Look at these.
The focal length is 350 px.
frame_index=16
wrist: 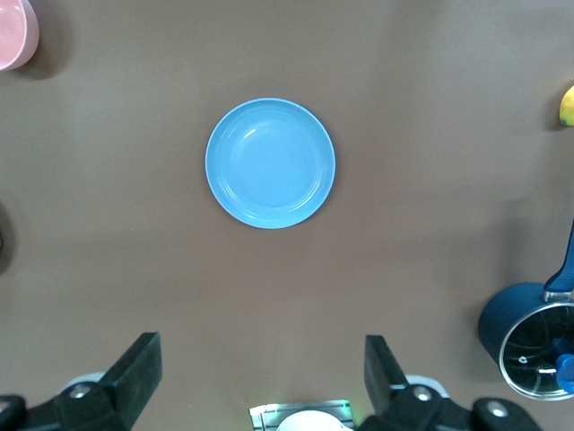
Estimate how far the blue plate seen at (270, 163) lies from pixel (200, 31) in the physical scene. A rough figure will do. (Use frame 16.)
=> About 9 inches apart.
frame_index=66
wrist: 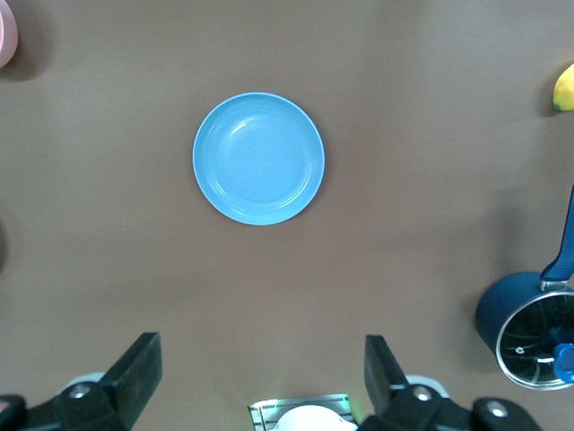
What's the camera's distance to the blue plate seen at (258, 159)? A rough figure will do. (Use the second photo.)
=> Close to 21 inches.
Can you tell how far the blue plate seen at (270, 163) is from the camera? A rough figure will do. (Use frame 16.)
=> It's about 22 inches away.
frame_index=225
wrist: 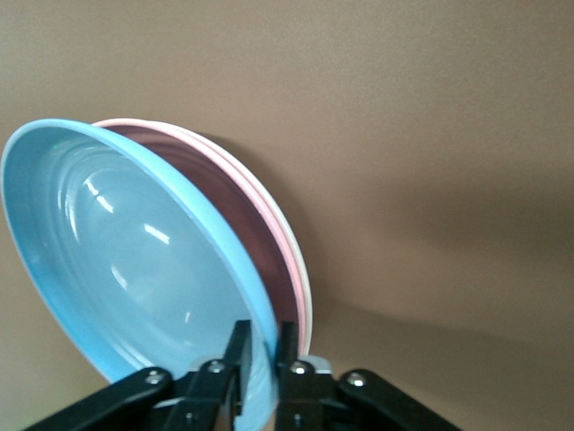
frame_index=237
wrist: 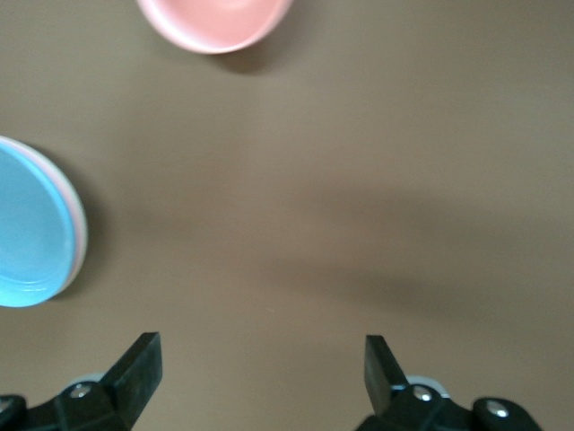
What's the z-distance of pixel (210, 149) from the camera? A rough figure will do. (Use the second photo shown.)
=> I'd estimate 21 inches.
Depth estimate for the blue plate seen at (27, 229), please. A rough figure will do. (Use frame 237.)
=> About 15 inches from the camera.
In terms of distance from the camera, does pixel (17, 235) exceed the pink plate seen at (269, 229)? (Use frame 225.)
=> Yes.
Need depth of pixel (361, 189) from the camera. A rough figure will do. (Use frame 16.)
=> That's 22 inches.
